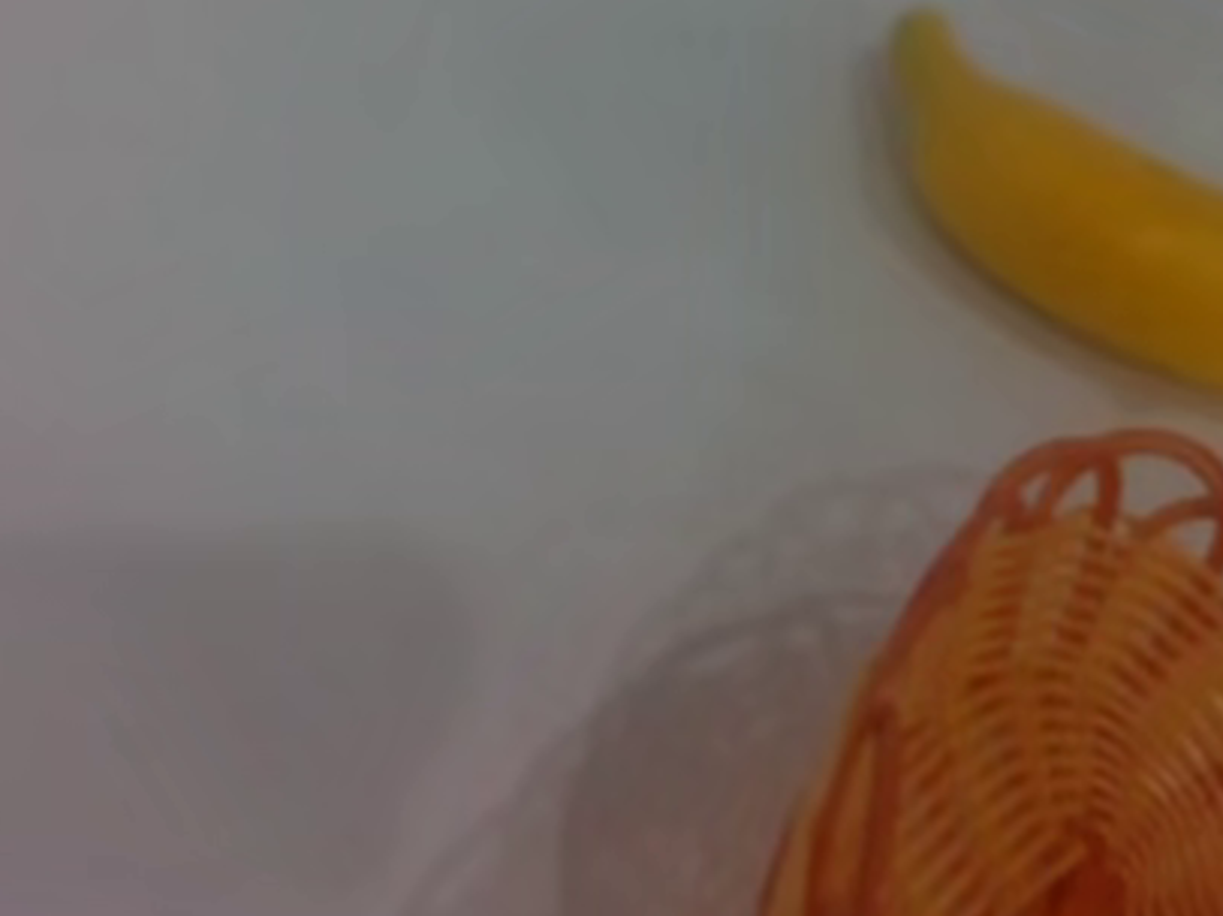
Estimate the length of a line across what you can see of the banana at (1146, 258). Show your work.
True size: about 4.0 cm
Opposite edges: (1107, 349), (1185, 173)
Apparent size = sqrt((1185 - 1107)^2 + (349 - 173)^2) = 193 px
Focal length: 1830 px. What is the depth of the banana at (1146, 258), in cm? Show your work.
Distance = focal length * true size / apparent size = 1830 * 4.0 / 193 = 37.9 cm
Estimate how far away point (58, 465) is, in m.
0.307
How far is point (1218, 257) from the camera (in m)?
0.371
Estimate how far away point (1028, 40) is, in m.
0.457
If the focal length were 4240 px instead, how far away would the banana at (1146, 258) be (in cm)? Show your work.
Distance = focal length * true size / apparent size = 4240 * 4.0 / 193 = 87.9 cm
